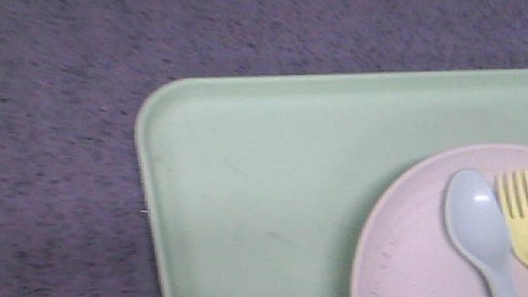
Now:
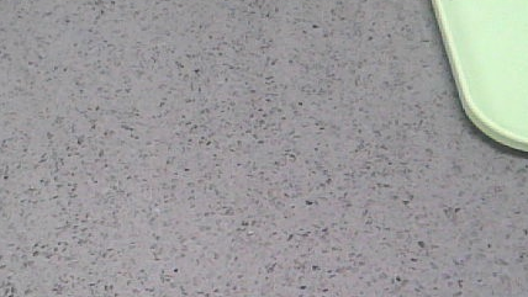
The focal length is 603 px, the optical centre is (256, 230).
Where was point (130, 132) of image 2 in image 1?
out of view
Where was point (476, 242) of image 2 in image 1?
out of view
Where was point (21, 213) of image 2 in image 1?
out of view
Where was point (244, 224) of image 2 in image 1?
out of view
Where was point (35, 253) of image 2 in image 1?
out of view
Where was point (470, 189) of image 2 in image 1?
out of view
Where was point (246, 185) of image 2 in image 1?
out of view
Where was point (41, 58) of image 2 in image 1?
out of view
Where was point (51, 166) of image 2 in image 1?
out of view
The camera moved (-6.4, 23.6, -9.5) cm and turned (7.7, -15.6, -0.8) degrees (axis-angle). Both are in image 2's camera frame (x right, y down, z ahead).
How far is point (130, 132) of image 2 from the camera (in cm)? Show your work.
Same point in image 1: out of view, so can't triangulate
Depth by eye ≈ 29.8 cm
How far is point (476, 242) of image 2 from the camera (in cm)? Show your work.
Same point in image 1: out of view, so can't triangulate
Depth by eye ≈ 26.7 cm
